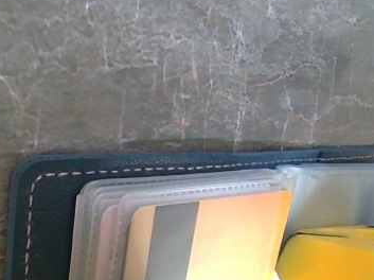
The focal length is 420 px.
Question: What distance separates the navy cover at (34, 235) from the camera?
Answer: around 7.7 centimetres

Question: From this vantage point, how far off is the point at (67, 62)?
Answer: around 7.6 centimetres

Question: What depth would a depth sensor at the camera report for the point at (295, 275)?
Answer: around 13.1 centimetres

Question: is the camera less than 7 centimetres away from the point at (305, 182)
Yes or no?
Answer: no

Question: How far apart are the point at (247, 50) and the navy cover at (34, 235) in real space, point to point?
Answer: around 6.7 centimetres

Question: Tell me which of the point at (247, 50) and the point at (317, 97) sits nearer to the lens.
Answer: the point at (247, 50)

Question: Depth to the point at (333, 229), please.
Answer: around 14.7 centimetres

